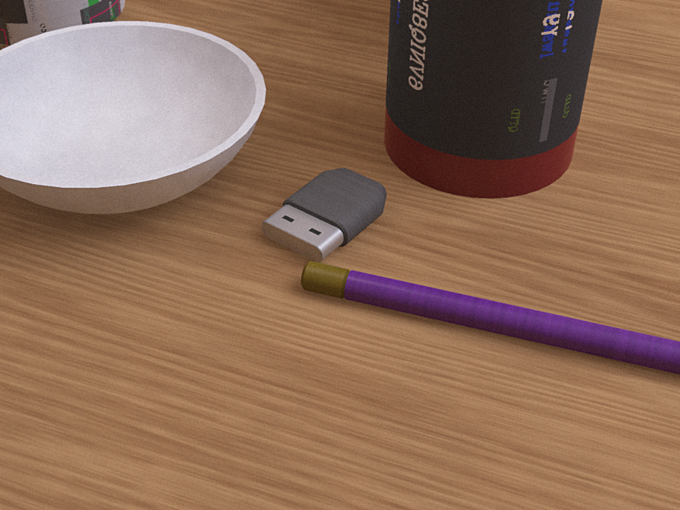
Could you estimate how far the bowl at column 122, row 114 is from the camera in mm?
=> roughly 357 millimeters
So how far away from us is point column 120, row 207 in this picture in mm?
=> roughly 299 millimeters
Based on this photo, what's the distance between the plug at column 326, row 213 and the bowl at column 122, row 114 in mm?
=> roughly 94 millimeters
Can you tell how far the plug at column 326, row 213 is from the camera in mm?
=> roughly 307 millimeters
